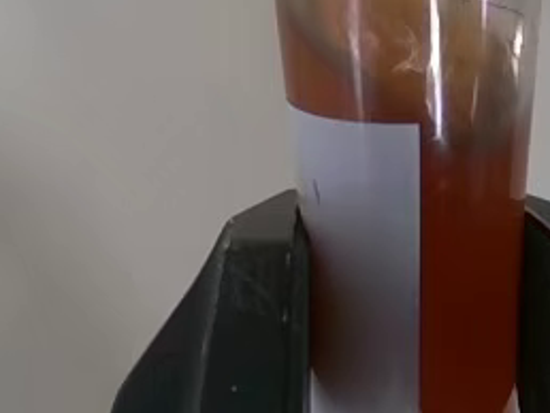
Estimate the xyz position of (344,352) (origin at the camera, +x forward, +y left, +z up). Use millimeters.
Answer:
(85, -7, -15)

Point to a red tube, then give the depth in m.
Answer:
(408, 220), 0.078 m

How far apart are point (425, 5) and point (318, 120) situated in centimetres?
1.5

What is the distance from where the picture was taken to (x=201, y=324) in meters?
0.071

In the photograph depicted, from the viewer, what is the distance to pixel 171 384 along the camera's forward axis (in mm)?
67

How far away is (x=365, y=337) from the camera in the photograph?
8.3 cm

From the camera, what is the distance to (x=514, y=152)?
0.260 ft

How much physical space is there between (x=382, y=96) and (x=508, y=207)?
0.66 inches

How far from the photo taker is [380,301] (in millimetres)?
81

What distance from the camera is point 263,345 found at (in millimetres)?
68

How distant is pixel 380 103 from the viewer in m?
0.075

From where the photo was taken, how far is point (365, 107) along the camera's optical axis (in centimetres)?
7.6

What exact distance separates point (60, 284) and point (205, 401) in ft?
0.256

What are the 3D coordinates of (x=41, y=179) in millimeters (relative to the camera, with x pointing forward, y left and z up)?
(137, 37, 4)
